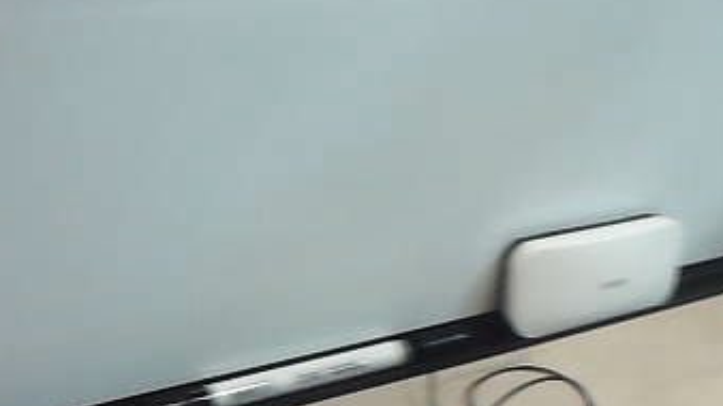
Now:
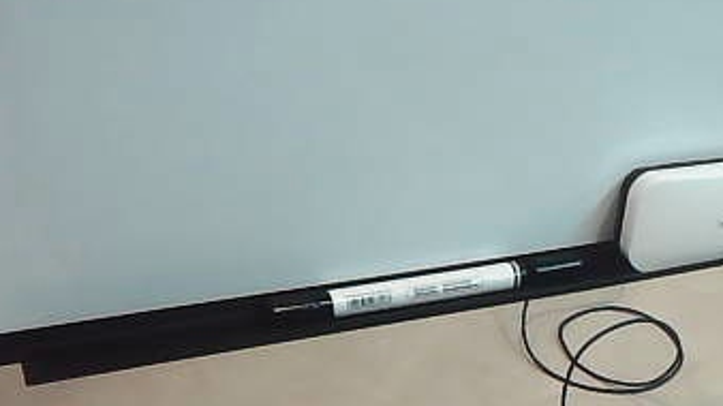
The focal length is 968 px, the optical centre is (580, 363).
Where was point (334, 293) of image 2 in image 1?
[214, 387]
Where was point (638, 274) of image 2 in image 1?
[526, 340]
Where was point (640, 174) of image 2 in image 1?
[519, 244]
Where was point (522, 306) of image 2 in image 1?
[426, 373]
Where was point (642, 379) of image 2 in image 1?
out of view
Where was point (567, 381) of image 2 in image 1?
out of view
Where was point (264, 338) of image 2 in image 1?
out of view
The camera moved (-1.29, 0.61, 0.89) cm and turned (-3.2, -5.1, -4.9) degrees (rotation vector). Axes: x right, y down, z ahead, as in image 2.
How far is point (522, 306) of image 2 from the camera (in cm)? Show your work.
Same point in image 1: (426, 373)
Lens distortion: small
Corrected for the turn = (426, 373) rotated by (3.2, 5.1, 4.9) degrees = (515, 310)
Disparity in x = 515 − 522 = -7 px, too small to triangulate
Depth ≈ 179.3 cm
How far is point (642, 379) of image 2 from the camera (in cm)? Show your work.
Same point in image 1: out of view, so can't triangulate
Depth ≈ 165.3 cm
